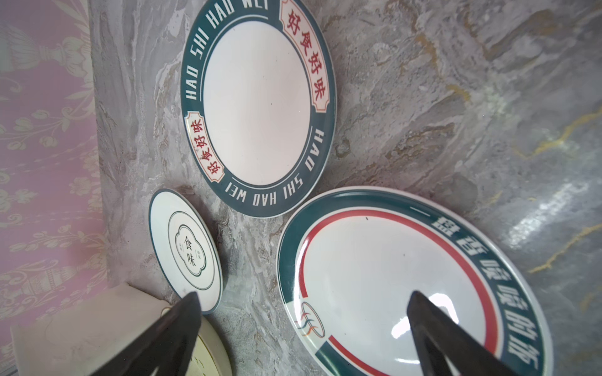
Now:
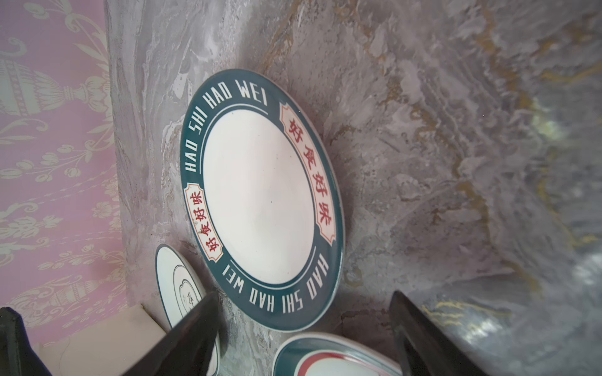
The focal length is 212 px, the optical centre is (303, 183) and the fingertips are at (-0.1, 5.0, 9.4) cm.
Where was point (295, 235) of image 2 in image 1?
[292, 128]
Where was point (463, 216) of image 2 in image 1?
[420, 62]
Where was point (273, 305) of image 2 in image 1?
[275, 198]
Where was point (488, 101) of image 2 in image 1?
out of view
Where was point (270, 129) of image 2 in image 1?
[270, 34]
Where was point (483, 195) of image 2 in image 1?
[432, 40]
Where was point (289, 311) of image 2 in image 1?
[290, 194]
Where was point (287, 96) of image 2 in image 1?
out of view
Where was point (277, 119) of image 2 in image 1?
[277, 20]
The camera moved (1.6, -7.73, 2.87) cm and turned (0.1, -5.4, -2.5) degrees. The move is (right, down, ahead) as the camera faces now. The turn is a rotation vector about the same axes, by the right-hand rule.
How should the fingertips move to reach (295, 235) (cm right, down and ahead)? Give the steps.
Same point in image 1: (292, 128)
Lens distortion: small
Corrected for the turn = (292, 128) rotated by (-0.1, 5.4, 2.5) degrees = (314, 128)
Parallax in y = 128 - 235 = -107 px
Pixels from centre = 128 - 183 = -55 px
Depth = (focal length × move down - pixels from centre × move ahead) / parallax = (212 × (-7.73) - (-55) × 2.87) / (-107) = (-1638.76 - (-157.85)) / (-107) = -1480.91 / (-107) = 13.8 cm
Right of the camera ≈ -0.5 cm
Down from the camera ≈ 3.2 cm
Offset = (right, down, depth) - fingertips = (-0.5, 3.2, 13.8) - (-0.1, 5.0, 9.4) = (-0.4, -1.8, 4.4) cm
Would the fingertips close on that exact spot? no
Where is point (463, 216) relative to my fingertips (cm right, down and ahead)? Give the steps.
Same point in image 1: (420, 62)
Lens distortion: small
Corrected for the turn = (420, 62) rotated by (-0.1, 5.4, 2.5) degrees = (453, 61)
Parallax in y = 61 - 216 = -155 px
Pixels from centre = 61 - 183 = -122 px
Depth = (focal length × move down - pixels from centre × move ahead) / parallax = (212 × (-7.73) - (-122) × 2.87) / (-155) = (-1638.76 - (-350.14)) / (-155) = -1288.62 / (-155) = 8.3 cm
Right of the camera = (x - centre x) × depth / focal length = (463 - 303) × 8.3 / 212 = 6.3 cm
Down from the camera = (y - centre y) × depth / focal length = (216 - 183) × 8.3 / 212 = 1.3 cm
Offset = (right, down, depth) - fingertips = (6.3, 1.3, 8.3) - (-0.1, 5.0, 9.4) = (6.4, -3.7, -1.1) cm
Would the fingertips close on that exact spot? no
